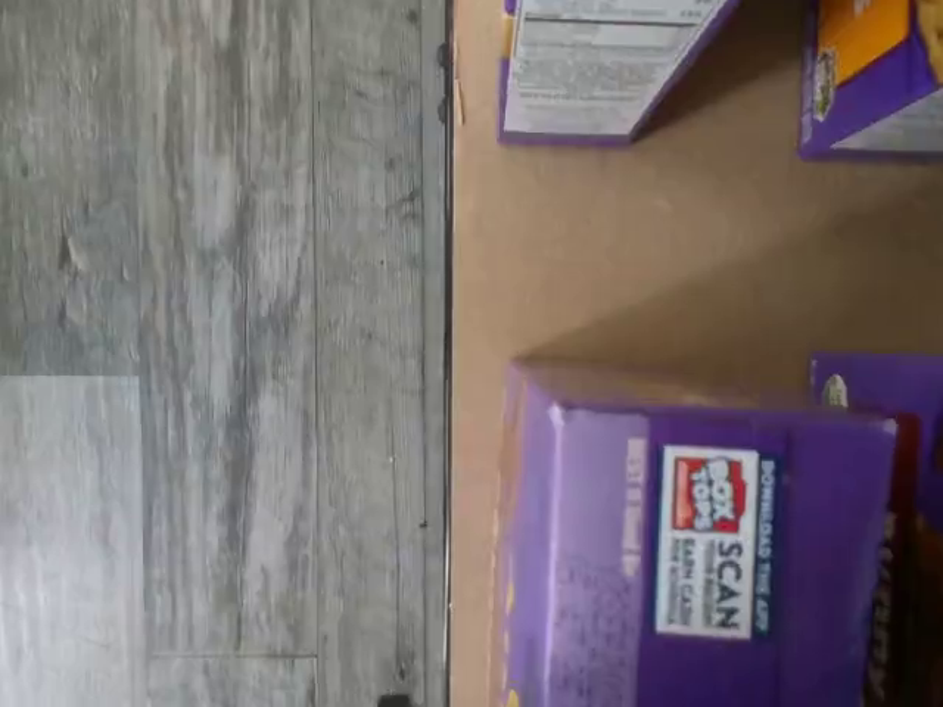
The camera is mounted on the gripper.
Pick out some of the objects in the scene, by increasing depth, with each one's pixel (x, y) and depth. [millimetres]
1. purple snack box: [659, 545]; 119 mm
2. purple snack box: [594, 72]; 227 mm
3. purple snack box: [906, 388]; 243 mm
4. purple snack box: [873, 69]; 256 mm

